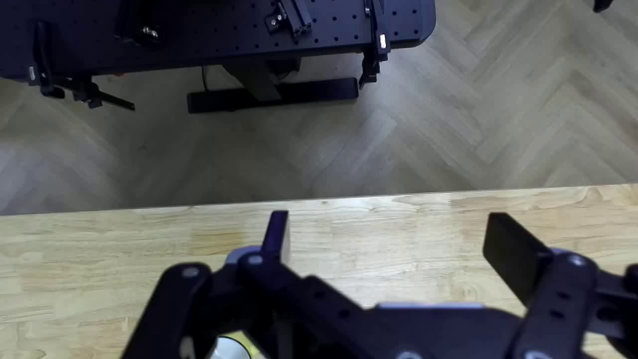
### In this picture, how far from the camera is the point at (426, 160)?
1.35 m

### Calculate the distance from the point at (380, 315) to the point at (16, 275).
0.79 m

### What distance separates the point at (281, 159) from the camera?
1.34 m

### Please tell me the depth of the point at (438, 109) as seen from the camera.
1.34 m

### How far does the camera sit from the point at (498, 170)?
1.35 m

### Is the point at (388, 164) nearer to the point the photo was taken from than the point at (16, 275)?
No

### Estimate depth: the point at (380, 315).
0.09 m

